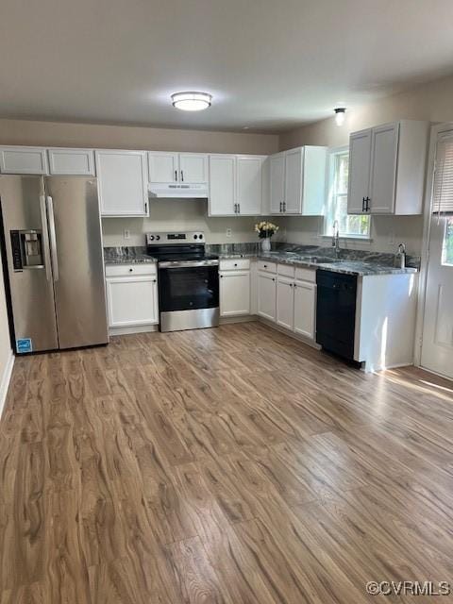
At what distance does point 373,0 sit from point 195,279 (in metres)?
3.65

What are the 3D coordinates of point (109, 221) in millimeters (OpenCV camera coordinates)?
(-1486, -1020, 5531)

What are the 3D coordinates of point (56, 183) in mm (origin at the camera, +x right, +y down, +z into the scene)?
(-1721, -1196, 4418)

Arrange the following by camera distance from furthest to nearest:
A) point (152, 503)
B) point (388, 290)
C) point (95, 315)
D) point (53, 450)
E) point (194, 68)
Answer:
point (95, 315) > point (388, 290) > point (194, 68) > point (53, 450) > point (152, 503)

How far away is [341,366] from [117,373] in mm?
2118

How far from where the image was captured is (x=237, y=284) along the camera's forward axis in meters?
5.76

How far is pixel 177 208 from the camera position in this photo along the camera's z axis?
19.3 feet

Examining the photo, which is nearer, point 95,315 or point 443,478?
point 443,478

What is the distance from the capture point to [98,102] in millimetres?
4199

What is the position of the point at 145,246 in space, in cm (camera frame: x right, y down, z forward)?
(-106, -72, 574)

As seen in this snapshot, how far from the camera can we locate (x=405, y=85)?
12.4 ft

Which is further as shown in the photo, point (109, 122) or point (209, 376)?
point (109, 122)

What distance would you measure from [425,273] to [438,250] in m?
0.25

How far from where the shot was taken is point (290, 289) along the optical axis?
5.00 meters

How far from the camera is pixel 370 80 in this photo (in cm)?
363

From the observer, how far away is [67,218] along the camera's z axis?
4.52 m

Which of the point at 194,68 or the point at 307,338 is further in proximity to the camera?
the point at 307,338

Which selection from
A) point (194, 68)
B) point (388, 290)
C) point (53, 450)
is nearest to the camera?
point (53, 450)

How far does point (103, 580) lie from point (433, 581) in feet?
4.26

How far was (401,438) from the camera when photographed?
2814 mm

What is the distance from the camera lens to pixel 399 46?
9.39 feet

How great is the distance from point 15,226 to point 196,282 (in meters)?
2.13

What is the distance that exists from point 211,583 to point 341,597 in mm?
492
